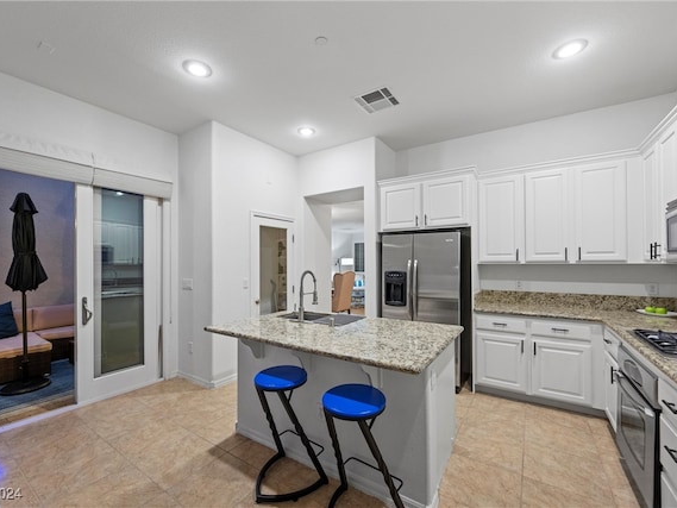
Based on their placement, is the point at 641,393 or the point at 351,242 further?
the point at 351,242

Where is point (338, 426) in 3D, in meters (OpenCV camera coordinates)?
(0.00, 1.09, 2.00)

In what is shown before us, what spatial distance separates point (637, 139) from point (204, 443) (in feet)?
15.4

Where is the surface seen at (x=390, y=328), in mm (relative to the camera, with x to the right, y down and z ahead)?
(360, 516, 2189)

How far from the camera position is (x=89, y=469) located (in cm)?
207

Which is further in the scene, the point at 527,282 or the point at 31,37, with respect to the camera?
the point at 527,282

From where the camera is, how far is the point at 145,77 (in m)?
2.65

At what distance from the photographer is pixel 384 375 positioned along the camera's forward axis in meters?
1.80

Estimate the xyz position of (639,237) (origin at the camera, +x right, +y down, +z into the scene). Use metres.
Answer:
(2.63, -0.15, 2.80)

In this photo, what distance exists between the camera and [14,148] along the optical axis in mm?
2544

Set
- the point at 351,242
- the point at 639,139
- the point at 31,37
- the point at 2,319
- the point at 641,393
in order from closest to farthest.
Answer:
the point at 641,393 < the point at 31,37 < the point at 639,139 < the point at 2,319 < the point at 351,242

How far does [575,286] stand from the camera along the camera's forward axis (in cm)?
332

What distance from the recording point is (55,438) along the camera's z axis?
2.42 m

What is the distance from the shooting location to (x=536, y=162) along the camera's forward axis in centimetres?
357

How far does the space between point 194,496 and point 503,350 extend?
2.80m

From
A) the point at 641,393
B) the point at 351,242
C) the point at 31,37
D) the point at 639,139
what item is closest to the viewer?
the point at 641,393

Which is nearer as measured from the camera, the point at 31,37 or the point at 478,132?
the point at 31,37

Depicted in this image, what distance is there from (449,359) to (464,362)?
5.93 ft

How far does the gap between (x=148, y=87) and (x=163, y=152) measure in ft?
3.41

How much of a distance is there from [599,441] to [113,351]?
444 cm

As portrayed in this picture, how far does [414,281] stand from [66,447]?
3.30 m

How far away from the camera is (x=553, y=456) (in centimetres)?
222

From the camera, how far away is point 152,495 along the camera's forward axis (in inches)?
72.6
